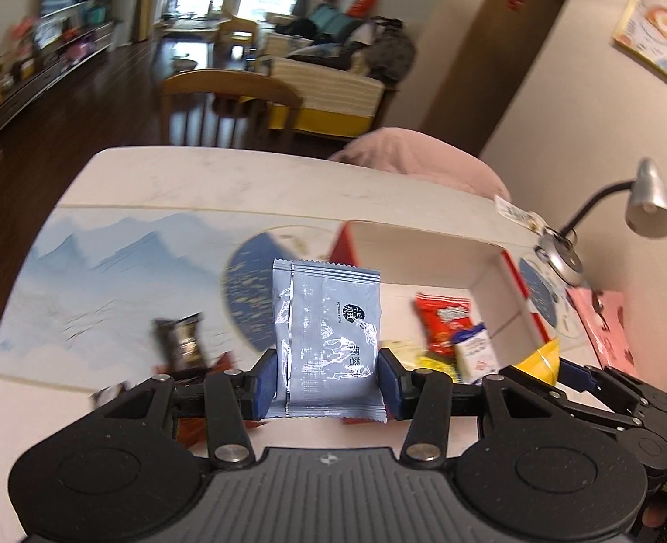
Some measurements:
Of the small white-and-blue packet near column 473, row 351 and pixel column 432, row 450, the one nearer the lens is pixel column 432, row 450.
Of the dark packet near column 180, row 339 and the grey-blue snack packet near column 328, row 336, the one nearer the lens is the grey-blue snack packet.
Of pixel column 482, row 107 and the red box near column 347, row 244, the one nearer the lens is the red box near column 347, row 244.
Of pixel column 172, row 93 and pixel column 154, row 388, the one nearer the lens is pixel column 154, row 388.
